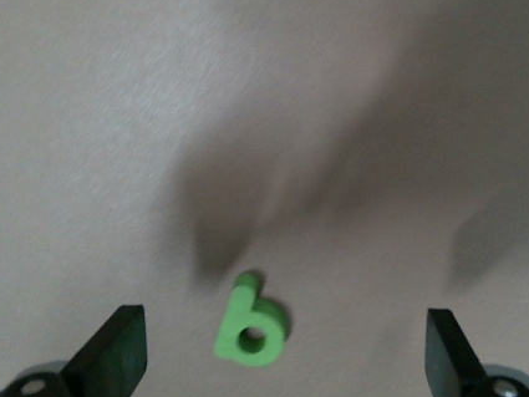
[request] From the wrist camera view, is the stem at (x=250, y=325) on the gripper's left side?
[reply] yes
[request] How much reach is still needed along the approach axis to get level with the stem at (x=250, y=325)?
[reply] 0.8 centimetres along the approach axis.
